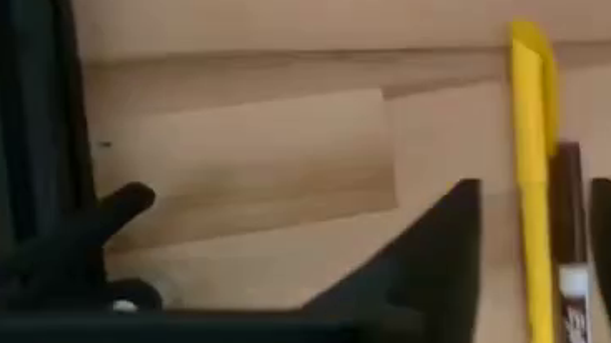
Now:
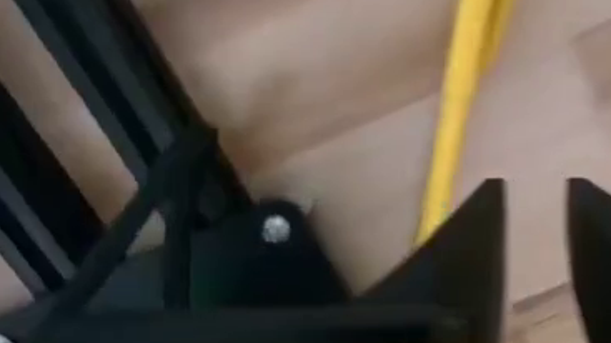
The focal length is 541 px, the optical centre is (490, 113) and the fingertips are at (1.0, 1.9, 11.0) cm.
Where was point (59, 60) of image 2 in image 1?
out of view
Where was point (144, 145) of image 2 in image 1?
[21, 212]
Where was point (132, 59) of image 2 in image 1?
[54, 120]
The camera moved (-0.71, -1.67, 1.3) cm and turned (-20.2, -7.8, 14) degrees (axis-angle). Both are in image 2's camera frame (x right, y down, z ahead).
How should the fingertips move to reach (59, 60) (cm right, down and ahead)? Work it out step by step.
In image 1: out of view, so can't triangulate
Depth by eye ≈ 16.6 cm
Right of the camera ≈ -13.4 cm
Down from the camera ≈ -1.6 cm
Offset = (right, down, depth) - fingertips = (-13.4, -1.6, 16.6) - (1.0, 1.9, 11.0) = (-14.4, -3.5, 5.6) cm
Would the fingertips close on that exact spot? no
